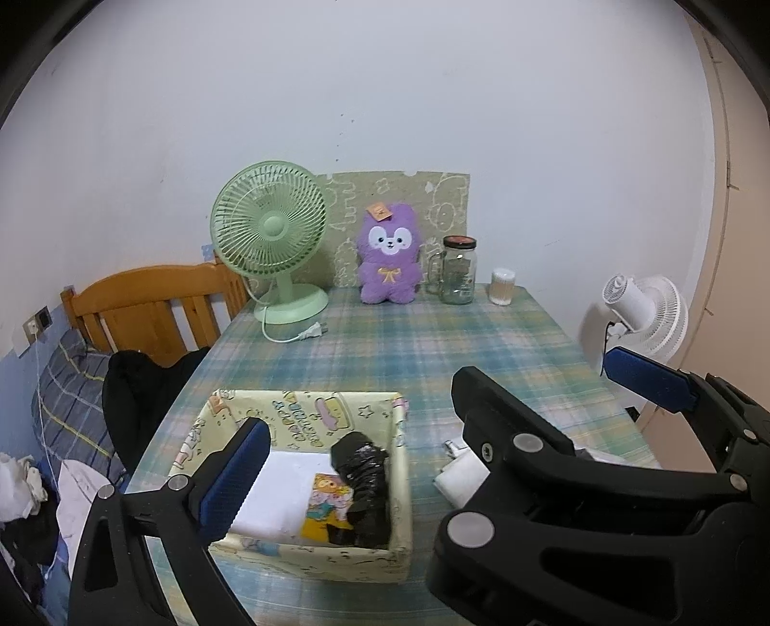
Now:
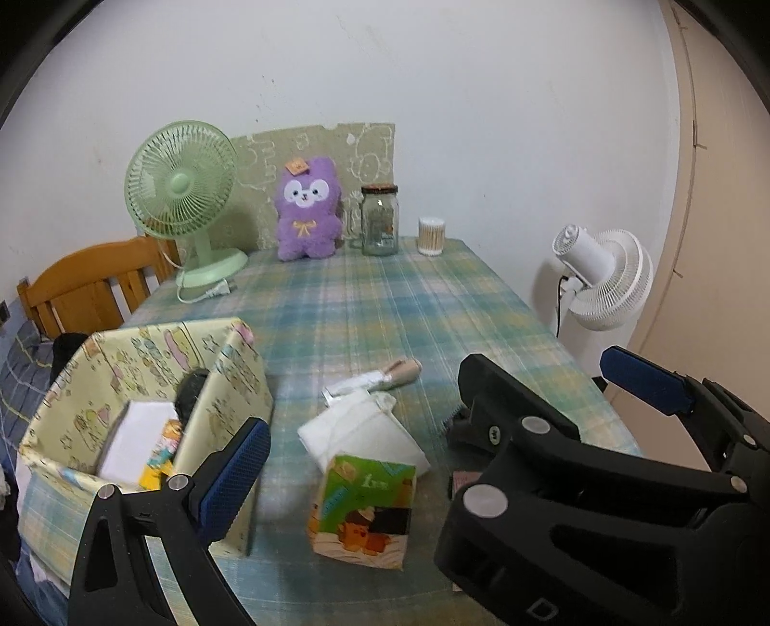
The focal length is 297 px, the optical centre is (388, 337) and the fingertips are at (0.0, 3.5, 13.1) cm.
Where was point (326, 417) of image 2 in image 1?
[458, 467]
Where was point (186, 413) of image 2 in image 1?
[361, 477]
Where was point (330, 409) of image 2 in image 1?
[459, 460]
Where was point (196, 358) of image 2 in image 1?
[347, 422]
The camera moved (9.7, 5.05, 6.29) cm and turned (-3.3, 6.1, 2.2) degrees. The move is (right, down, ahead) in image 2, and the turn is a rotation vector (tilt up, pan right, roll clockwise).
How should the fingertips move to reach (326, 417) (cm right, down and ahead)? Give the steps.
Match in image 1: (458, 467)
Lens distortion: too large to triangulate
Estimated depth: about 22.9 cm
Right of the camera: about -5.0 cm
Down from the camera: about 6.5 cm
From the fingertips = (right, down, depth) - fingertips = (-5.0, 6.5, 22.9) - (0.0, 3.5, 13.1) = (-5.0, 3.0, 9.8) cm
Would the fingertips close on that exact spot? no
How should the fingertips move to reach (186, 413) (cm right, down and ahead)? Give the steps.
Match in image 1: (361, 477)
Lens distortion: too large to triangulate
Estimated depth: about 17.2 cm
Right of the camera: about -14.4 cm
Down from the camera: about 5.5 cm
From the fingertips = (right, down, depth) - fingertips = (-14.4, 5.5, 17.2) - (0.0, 3.5, 13.1) = (-14.4, 2.0, 4.1) cm
Would the fingertips close on that exact spot? no
